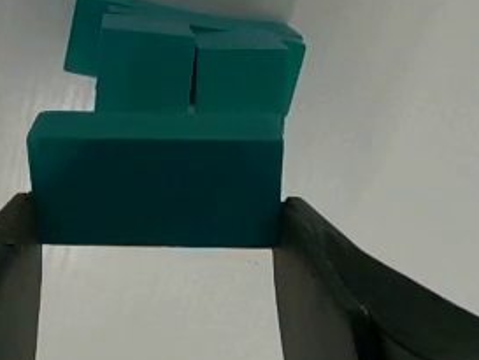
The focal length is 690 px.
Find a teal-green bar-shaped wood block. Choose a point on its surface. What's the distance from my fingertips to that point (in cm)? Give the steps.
Where the fingertips would meet: pixel (161, 212), depth ≈ 14.9 cm
Teal-green bar-shaped wood block: pixel (148, 51), depth ≈ 18.1 cm
Forward = object depth - fingertip depth = 18.1 - 14.9 = 3.2 cm
Right of the fingertips ≈ -0.4 cm
Down from the fingertips ≈ -3.7 cm
Straight-line distance = sqrt(forward^2 + right^2 + down^2) = sqrt(3.2^2 + (-0.4)^2 + (-3.7)^2) = 4.9 cm
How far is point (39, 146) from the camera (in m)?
0.136
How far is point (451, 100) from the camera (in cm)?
27.2
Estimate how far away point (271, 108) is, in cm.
19.0
